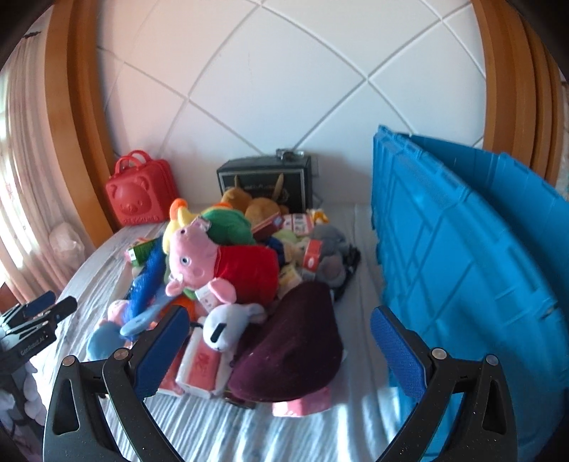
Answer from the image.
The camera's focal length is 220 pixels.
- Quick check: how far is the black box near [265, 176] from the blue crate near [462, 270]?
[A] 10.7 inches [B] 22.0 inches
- B
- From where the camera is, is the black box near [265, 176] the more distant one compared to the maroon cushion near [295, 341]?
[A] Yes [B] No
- A
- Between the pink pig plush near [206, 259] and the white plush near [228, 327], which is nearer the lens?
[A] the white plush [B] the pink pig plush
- A
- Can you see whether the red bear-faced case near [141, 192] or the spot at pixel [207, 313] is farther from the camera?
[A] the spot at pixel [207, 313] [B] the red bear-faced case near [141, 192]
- B
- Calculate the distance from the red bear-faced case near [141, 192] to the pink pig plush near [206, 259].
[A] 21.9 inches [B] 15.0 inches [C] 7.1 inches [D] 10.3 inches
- A
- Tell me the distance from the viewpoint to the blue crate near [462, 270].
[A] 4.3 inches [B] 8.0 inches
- A
